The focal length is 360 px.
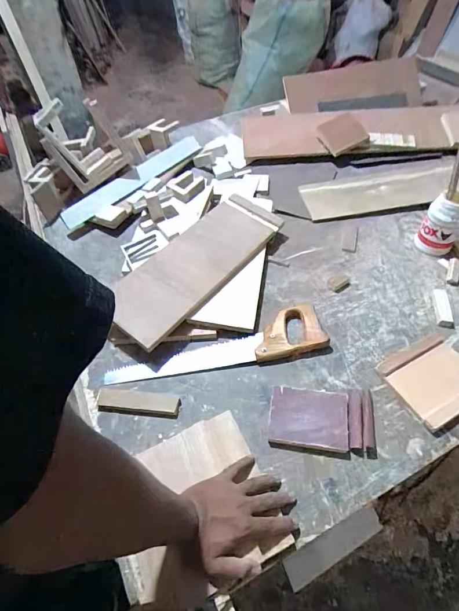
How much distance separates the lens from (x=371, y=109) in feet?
3.66

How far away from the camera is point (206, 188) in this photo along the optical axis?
0.93m

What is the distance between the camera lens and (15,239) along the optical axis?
0.17m

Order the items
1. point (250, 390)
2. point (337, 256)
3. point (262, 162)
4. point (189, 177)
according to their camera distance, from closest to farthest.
point (250, 390), point (337, 256), point (189, 177), point (262, 162)

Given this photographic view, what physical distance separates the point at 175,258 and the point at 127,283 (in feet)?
0.39

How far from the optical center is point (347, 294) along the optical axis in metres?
0.76

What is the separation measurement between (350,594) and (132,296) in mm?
1147

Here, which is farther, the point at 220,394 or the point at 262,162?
the point at 262,162

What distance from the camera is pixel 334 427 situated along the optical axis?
1.886 feet

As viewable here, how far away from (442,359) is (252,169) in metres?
0.71

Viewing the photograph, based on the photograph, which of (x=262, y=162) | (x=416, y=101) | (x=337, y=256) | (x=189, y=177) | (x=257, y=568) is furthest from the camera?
(x=416, y=101)

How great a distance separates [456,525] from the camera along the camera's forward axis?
1.17m

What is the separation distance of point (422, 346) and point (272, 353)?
0.28 metres

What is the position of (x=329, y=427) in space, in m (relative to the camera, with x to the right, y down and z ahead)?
(0.162, 0.198, 0.575)

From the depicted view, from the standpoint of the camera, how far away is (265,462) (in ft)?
1.86

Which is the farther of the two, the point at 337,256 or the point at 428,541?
the point at 428,541

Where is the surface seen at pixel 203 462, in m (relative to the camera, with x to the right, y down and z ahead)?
(-0.040, 0.247, 0.557)

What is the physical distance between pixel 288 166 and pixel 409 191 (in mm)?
342

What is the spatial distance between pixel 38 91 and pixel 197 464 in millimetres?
1384

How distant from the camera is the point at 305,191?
3.253 ft

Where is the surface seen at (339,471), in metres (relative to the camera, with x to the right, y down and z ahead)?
(0.171, 0.260, 0.554)

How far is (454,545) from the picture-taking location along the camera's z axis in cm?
114.3

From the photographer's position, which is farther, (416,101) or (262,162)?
(416,101)
